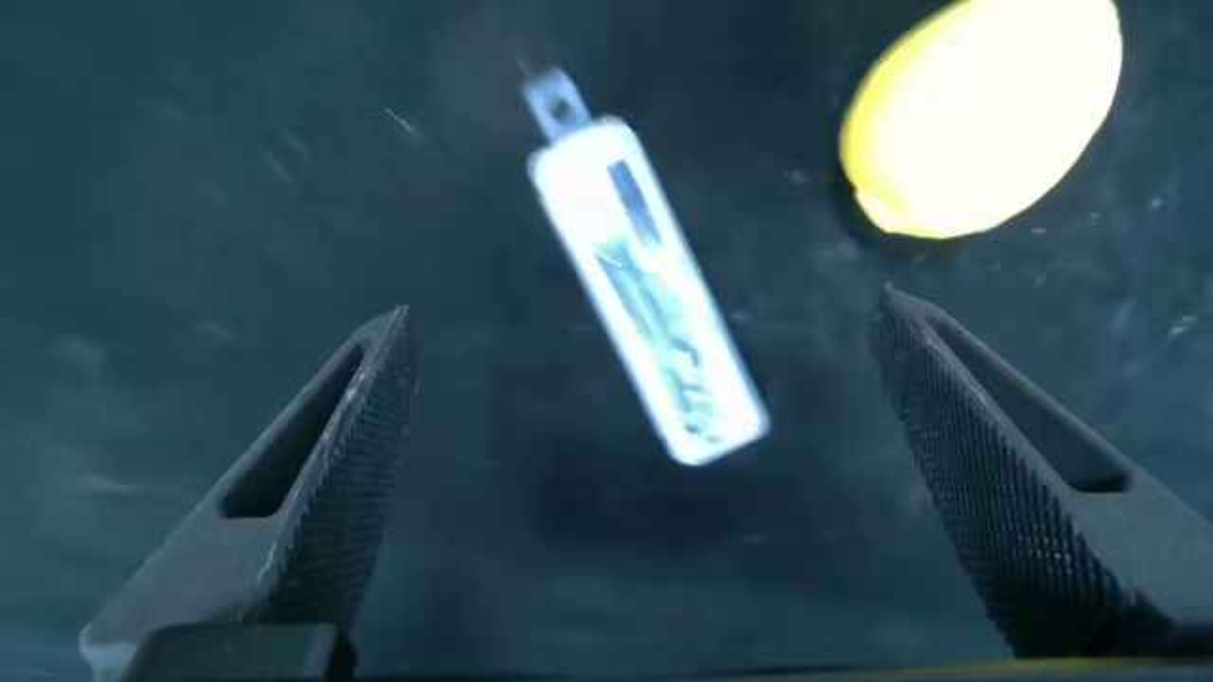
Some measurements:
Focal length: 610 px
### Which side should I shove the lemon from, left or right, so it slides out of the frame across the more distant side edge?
right

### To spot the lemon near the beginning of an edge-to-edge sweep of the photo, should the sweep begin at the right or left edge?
right

